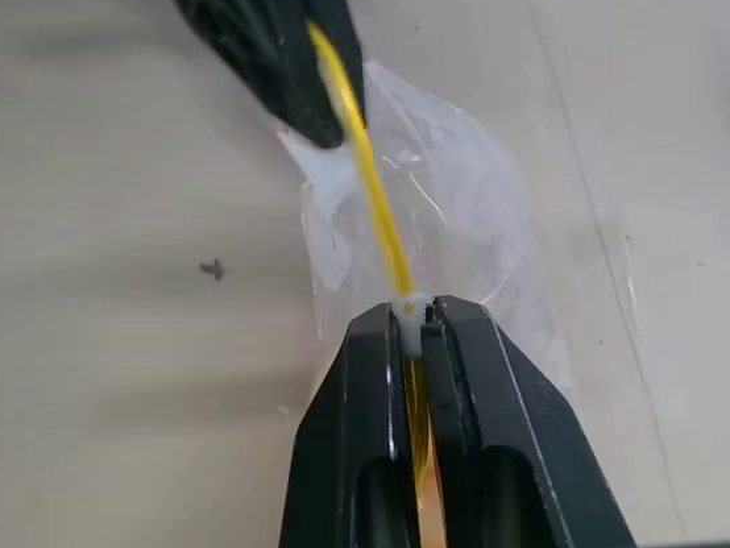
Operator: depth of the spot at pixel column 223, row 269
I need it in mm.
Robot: About 177 mm from the camera.
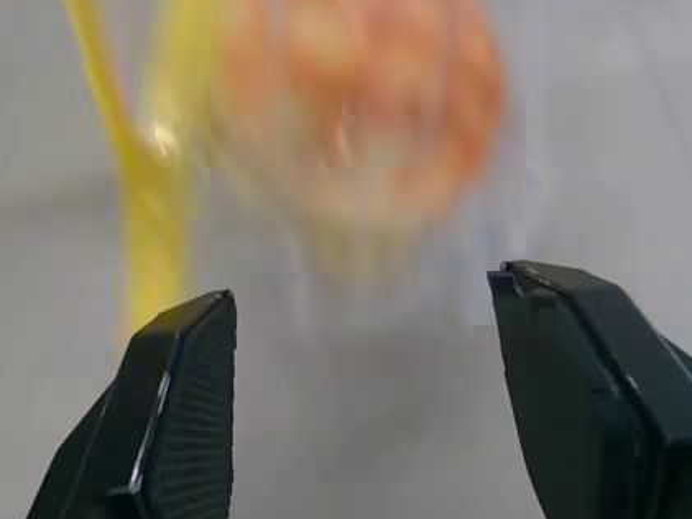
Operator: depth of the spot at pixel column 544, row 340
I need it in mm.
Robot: About 80 mm from the camera.
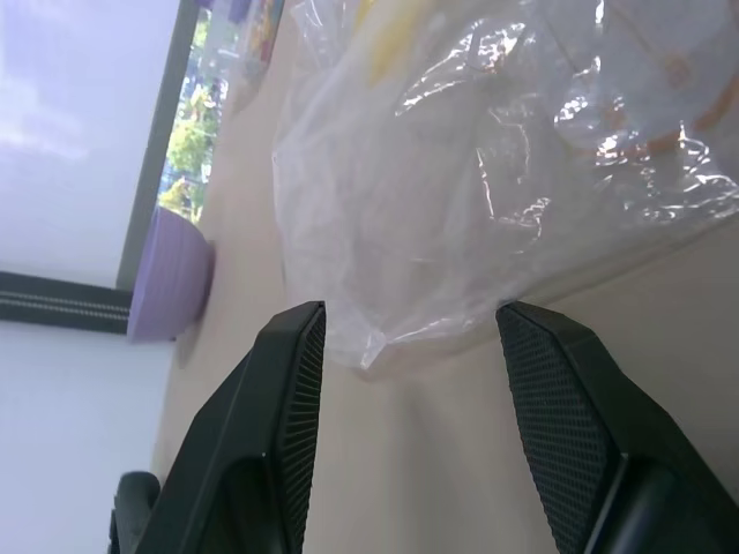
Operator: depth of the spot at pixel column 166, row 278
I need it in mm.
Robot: About 380 mm from the camera.
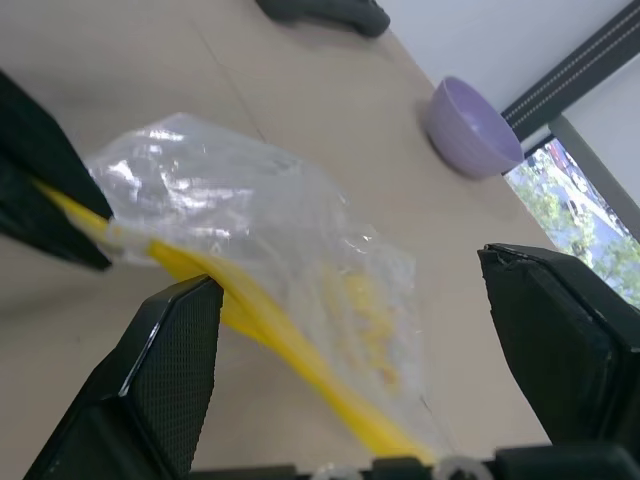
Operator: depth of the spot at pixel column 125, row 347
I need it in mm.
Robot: About 66 mm from the camera.
